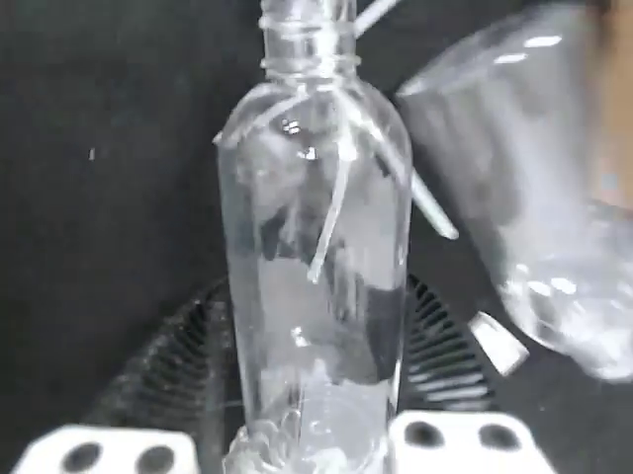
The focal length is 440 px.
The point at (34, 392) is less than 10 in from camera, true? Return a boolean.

True

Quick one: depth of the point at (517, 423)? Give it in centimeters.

7.9 cm.

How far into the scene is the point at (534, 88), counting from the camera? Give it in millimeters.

It's roughly 123 mm from the lens.

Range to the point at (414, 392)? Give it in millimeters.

About 90 mm.

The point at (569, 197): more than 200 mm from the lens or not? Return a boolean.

False

